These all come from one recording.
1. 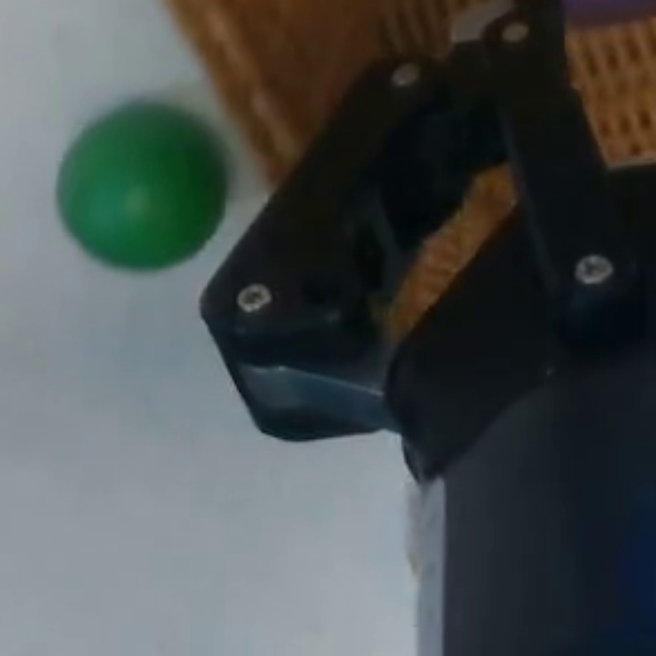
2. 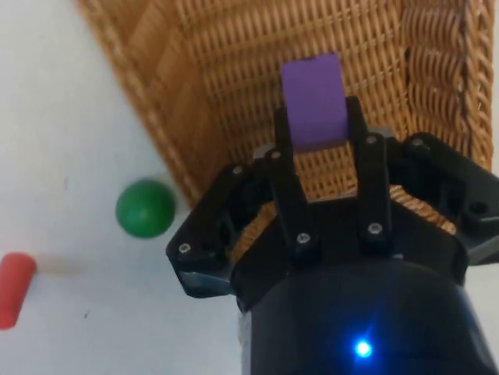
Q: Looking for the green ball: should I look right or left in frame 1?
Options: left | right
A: left
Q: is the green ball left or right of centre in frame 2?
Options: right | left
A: left
